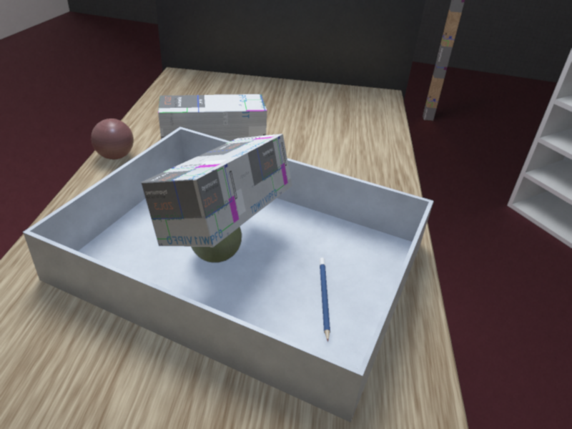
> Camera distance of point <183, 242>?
19.9 inches
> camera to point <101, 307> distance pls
22.1 inches
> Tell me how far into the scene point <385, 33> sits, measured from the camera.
41.8 inches
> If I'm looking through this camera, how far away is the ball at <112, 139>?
30.5 inches
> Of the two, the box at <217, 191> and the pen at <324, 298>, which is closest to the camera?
the box
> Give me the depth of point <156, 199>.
19.6 inches
